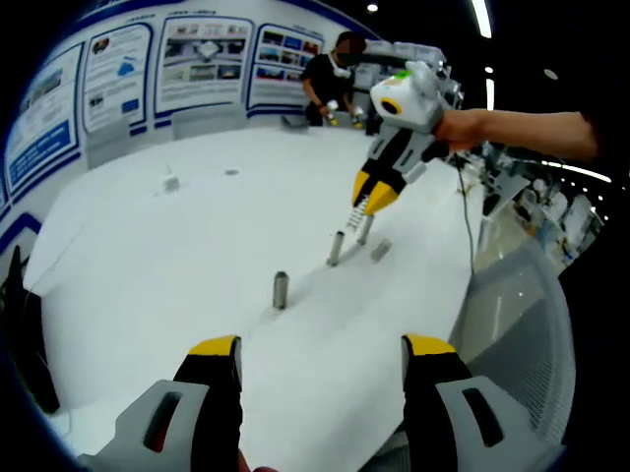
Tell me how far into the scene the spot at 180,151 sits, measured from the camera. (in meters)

About 0.625 meters.

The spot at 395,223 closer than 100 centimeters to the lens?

Yes.

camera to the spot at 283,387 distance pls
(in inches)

About 6.6 inches.

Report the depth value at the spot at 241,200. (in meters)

About 0.409 meters.

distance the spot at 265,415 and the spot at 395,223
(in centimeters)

About 42.7 centimeters.

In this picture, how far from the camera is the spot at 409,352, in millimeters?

About 83 millimeters.

